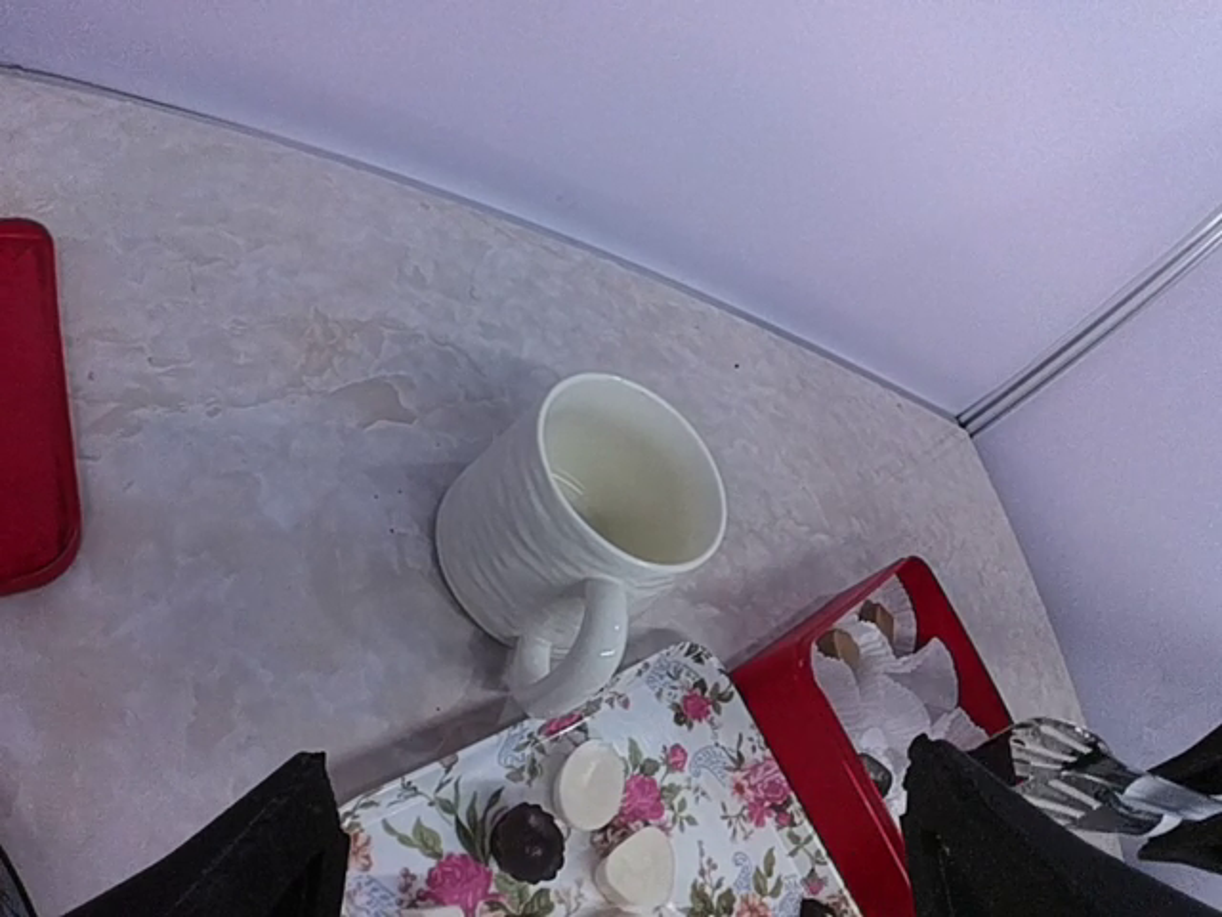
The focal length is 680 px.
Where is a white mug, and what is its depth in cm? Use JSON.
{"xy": [566, 574], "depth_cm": 23.5}
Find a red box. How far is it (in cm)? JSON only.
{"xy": [816, 755], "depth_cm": 28.9}
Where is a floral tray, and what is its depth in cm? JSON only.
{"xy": [707, 782], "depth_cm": 29.1}
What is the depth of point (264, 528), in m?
0.239
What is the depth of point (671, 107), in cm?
43.6
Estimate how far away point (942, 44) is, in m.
0.408
